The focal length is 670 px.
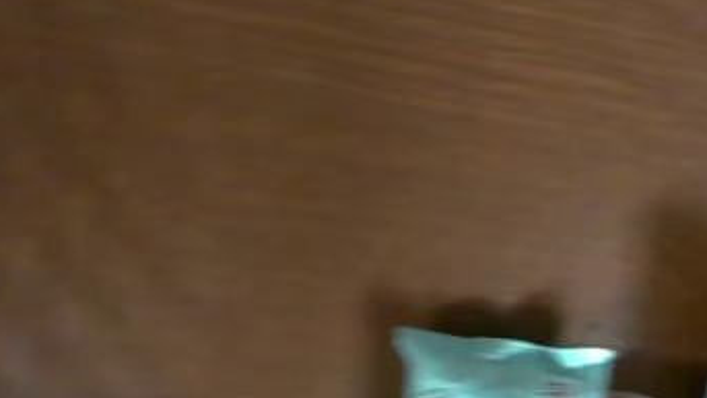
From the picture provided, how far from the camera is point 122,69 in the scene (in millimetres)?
272

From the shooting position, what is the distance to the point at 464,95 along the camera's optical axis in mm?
268

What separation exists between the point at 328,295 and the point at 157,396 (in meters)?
0.08

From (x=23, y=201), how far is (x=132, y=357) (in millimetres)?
75

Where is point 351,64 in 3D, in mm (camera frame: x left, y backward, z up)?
(0, -269, 53)

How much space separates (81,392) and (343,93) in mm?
159

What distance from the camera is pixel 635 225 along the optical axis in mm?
269

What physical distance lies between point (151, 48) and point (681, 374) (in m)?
0.26

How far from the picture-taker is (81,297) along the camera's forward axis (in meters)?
0.28

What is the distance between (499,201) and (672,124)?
0.260 ft

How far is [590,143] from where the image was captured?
26.8cm

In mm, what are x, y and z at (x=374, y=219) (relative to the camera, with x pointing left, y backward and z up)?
(-9, -271, -8)

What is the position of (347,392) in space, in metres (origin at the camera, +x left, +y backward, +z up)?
(0.002, -0.275, -0.080)

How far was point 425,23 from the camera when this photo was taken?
0.27 metres

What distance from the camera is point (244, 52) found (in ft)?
0.89

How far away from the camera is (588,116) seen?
0.877ft

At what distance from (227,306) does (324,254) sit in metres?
0.04

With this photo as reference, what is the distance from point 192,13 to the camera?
0.886 feet
